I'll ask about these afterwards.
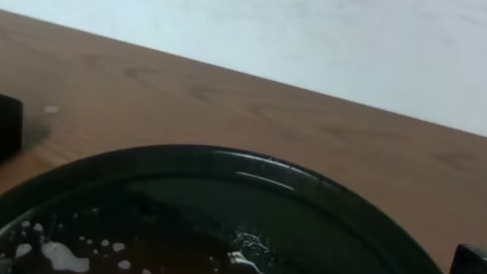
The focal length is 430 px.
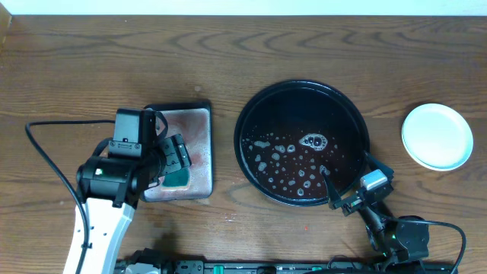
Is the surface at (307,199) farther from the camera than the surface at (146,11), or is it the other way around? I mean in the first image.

surface at (146,11)

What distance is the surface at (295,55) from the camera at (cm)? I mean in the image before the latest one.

63.0

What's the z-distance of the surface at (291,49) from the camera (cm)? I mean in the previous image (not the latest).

62.8

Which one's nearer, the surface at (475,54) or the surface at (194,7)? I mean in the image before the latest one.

surface at (475,54)

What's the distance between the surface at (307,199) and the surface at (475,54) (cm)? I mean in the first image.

32.9

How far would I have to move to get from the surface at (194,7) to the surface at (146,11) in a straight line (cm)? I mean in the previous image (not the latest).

8.8

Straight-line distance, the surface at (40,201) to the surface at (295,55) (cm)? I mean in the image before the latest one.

41.2

